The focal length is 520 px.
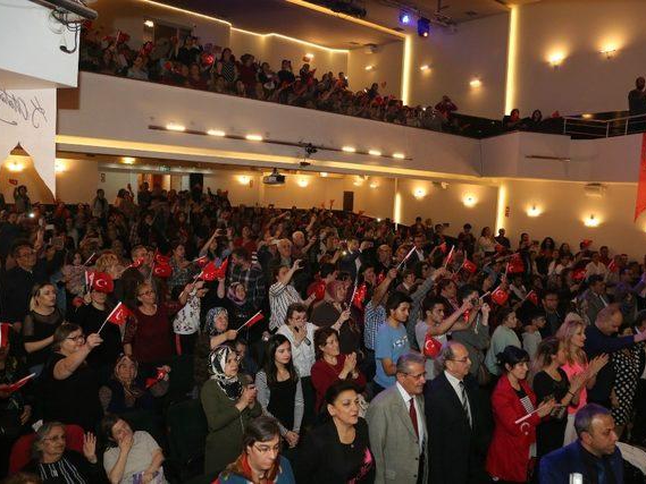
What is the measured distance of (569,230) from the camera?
13.9 m

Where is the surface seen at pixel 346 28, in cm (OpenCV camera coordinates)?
(87, -773, 1883)

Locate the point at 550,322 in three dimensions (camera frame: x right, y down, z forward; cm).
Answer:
(274, 97, 623)

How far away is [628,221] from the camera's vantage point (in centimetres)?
1260

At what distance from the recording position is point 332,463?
2902mm

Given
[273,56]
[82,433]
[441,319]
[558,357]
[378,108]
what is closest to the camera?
[82,433]

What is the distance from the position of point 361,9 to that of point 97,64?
7777 mm

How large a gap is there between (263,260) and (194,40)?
6.52 metres

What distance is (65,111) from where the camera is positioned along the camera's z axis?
8.83 meters

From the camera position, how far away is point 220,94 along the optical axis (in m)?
10.8

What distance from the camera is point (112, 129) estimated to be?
948 cm

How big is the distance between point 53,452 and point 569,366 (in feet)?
12.3

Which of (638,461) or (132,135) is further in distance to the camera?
(132,135)

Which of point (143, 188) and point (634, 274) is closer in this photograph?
point (634, 274)

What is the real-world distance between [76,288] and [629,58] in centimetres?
1457

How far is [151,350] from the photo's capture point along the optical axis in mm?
4638

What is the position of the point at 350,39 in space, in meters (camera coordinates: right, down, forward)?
(1.06, -7.91, 20.23)

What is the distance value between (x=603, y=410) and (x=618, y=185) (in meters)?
11.7

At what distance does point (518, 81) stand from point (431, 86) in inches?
139

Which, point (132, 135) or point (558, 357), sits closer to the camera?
point (558, 357)

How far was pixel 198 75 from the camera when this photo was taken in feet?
34.7

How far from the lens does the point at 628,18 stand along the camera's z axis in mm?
13739

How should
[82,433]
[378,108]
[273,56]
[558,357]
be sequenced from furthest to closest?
[273,56]
[378,108]
[558,357]
[82,433]
